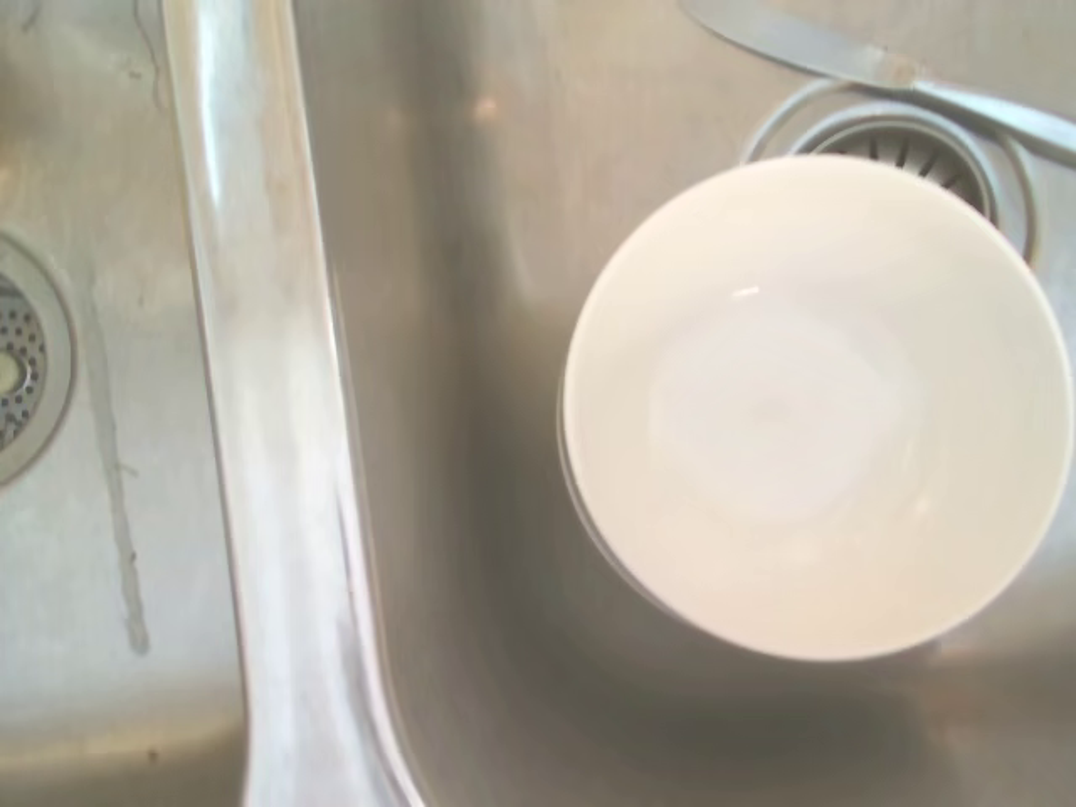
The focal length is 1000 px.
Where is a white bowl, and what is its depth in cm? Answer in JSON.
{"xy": [819, 406], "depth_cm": 34.0}
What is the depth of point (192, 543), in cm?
41.1
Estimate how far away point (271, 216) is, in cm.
21.9
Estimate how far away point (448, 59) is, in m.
0.408
